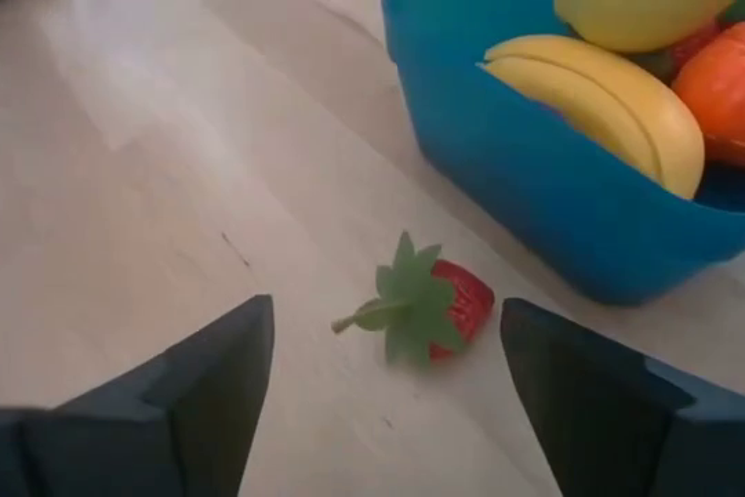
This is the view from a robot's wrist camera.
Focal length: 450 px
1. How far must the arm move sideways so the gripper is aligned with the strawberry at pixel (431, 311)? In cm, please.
Roughly 1.3 centimeters to the right.
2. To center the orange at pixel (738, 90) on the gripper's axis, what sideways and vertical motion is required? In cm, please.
Move the gripper 11.5 centimeters to the right and 5.3 centimeters up.
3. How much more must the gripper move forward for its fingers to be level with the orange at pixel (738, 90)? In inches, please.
Approx. 2.3 inches.
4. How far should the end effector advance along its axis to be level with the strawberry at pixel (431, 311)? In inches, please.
0.9 inches in the pointing direction.
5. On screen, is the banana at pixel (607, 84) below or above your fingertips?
In the picture, the banana at pixel (607, 84) is above the fingertips.
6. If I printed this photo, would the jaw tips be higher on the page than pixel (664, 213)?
No.
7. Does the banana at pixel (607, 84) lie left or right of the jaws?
For the banana at pixel (607, 84), it's right.
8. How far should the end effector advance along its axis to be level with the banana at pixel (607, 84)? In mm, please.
About 63 millimeters along the axis.
